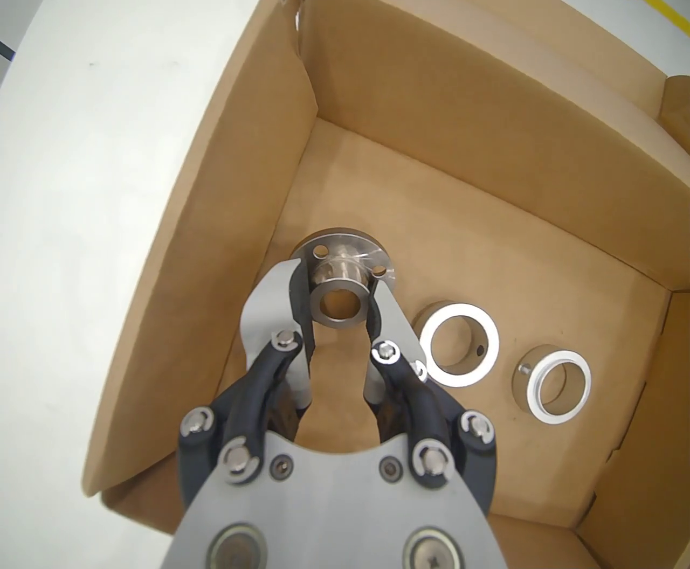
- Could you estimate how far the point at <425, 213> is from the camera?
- 16.1 cm, roughly.
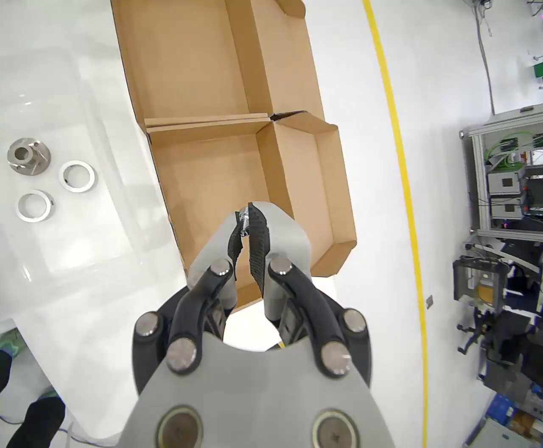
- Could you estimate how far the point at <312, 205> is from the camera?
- 47.6 cm, roughly.
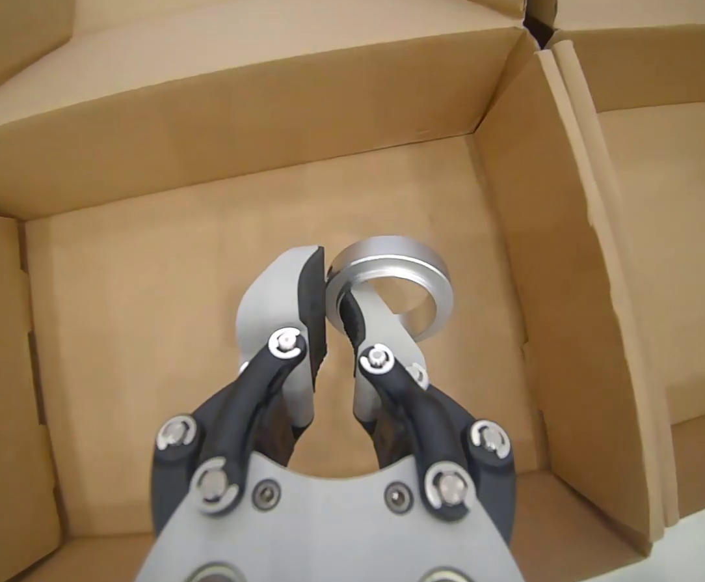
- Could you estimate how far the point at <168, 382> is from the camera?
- 17.7 cm, roughly.
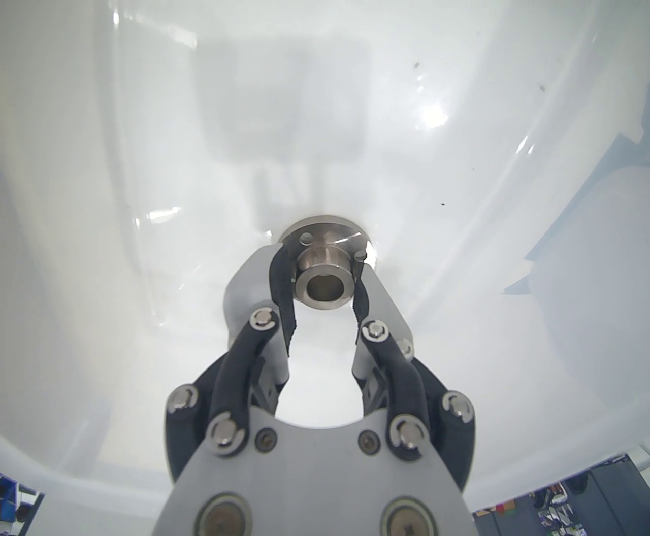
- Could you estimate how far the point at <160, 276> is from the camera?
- 14.4 cm, roughly.
